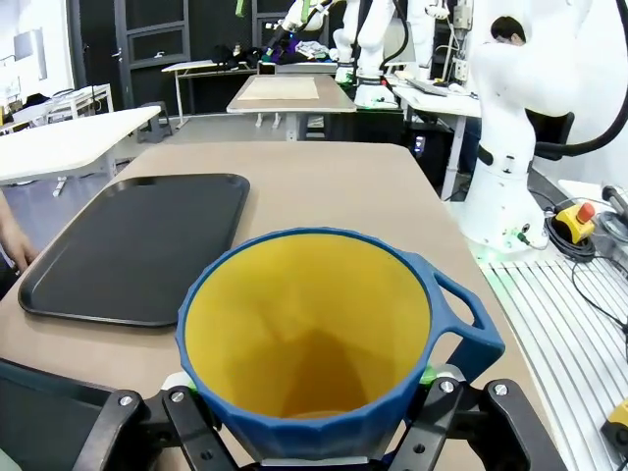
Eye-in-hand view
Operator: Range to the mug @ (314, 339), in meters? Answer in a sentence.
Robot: The range from the camera to the mug @ (314, 339) is 0.156 m.
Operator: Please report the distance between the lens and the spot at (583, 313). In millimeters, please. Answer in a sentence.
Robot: The estimated depth of the spot at (583, 313) from the camera is 508 mm.
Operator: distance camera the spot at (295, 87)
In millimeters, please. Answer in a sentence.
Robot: In camera coordinates, the spot at (295, 87) has a depth of 1960 mm.
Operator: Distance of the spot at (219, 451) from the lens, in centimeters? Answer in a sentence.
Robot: The z-distance from the camera to the spot at (219, 451) is 7.4 cm.
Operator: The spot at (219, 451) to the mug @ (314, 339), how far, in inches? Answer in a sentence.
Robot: In the real scene, the spot at (219, 451) and the mug @ (314, 339) are separated by 3.3 in, point to point.
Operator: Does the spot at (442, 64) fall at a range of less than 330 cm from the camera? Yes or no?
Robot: no
